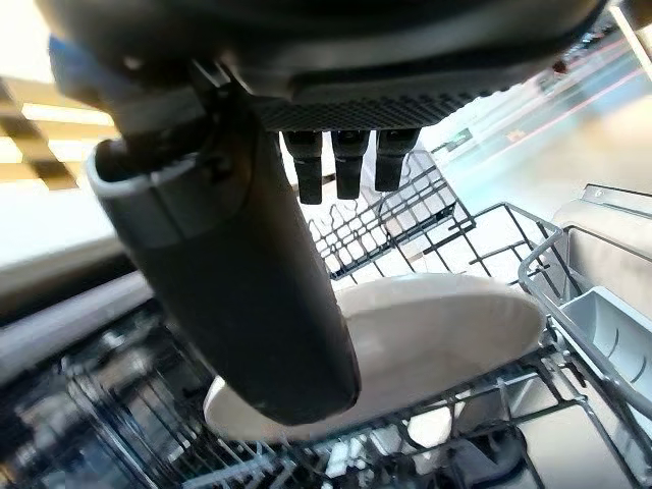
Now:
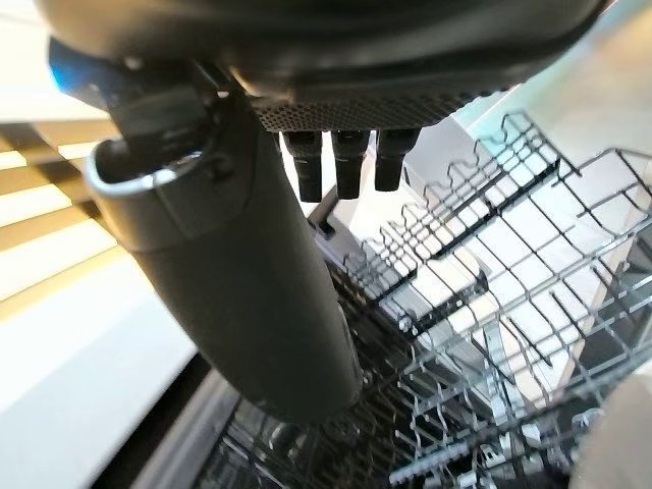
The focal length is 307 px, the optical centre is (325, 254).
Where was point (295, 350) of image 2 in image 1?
on the gripper
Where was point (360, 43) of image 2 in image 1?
on the gripper
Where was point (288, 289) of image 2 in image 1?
on the gripper
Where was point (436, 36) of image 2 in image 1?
on the gripper
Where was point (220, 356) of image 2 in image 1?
on the gripper
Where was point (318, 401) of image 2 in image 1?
on the gripper
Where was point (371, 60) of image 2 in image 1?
on the gripper
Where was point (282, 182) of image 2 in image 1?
on the gripper
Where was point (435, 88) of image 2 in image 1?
on the gripper
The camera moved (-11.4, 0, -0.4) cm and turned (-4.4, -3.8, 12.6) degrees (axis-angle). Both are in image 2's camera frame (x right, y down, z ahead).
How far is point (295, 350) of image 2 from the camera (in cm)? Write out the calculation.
Same point in image 1: it moves with the camera, so can't triangulate
Depth by eye ≈ 7.9 cm
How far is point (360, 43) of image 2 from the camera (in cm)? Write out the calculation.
Same point in image 1: it moves with the camera, so can't triangulate
Depth by eye ≈ 4.3 cm
